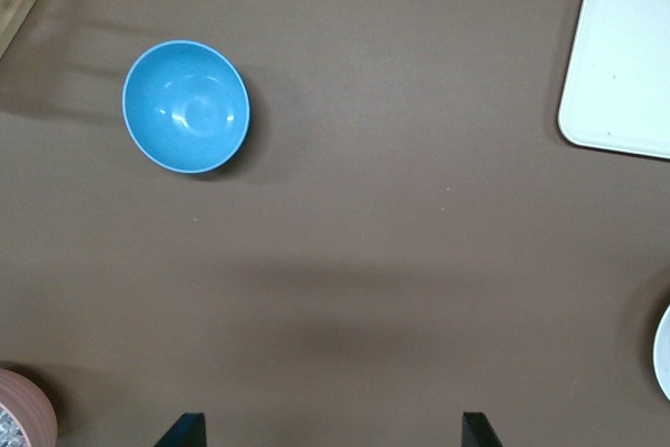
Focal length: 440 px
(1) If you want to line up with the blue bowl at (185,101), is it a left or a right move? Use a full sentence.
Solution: Aligning the TCP with the blue bowl requires a shift to the left.
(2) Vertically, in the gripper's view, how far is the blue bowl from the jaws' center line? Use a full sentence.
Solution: In the tool frame, the up-or-down offset from the tool line to the blue bowl is 21.0 cm up.
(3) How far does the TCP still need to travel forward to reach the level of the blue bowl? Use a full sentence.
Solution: Measured along the approach axis, the fingertips are short of the blue bowl by 34.7 cm.
